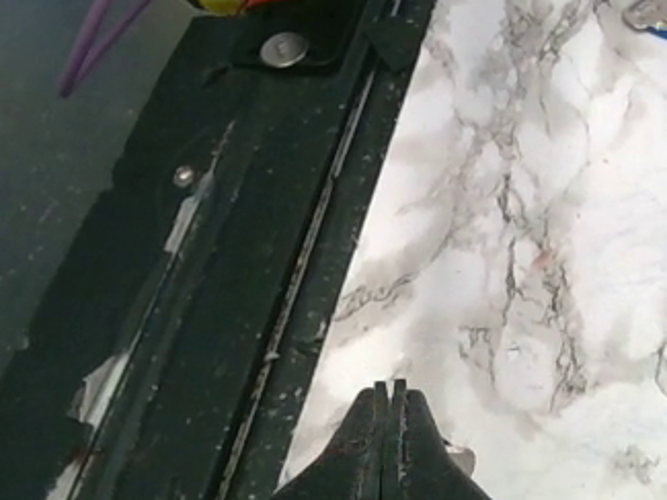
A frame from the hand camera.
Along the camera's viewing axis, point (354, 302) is 377 millimeters out.
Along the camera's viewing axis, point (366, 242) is 396 millimeters out.
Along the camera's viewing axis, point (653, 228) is 357 millimeters out.
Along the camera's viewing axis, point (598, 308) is 340 millimeters out.
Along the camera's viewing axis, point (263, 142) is 456 millimeters out.
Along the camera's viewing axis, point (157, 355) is 388 millimeters out.
